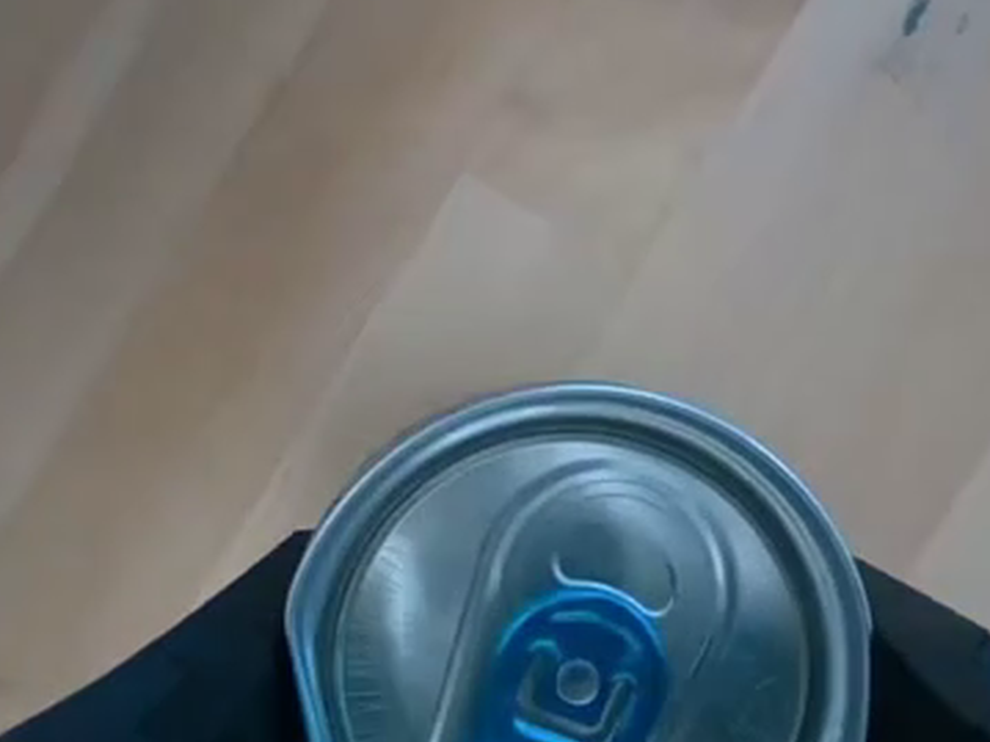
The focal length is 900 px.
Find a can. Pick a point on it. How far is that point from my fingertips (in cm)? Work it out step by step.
Where the fingertips would meet: at (515, 568), depth ≈ 11.0 cm
Can: at (580, 624), depth ≈ 7.8 cm
Ahead = object depth - fingertip depth = 7.8 - 11.0 = -3.2 cm
Right of the fingertips ≈ 0.3 cm
Down from the fingertips ≈ 0.0 cm
Distance = √(ahead² + right² + down²) = √((-3.2)² + 0.3² + 0.0²) = 3.2 cm
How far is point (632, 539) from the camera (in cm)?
7.9
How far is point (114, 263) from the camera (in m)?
0.213
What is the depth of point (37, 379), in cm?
21.4
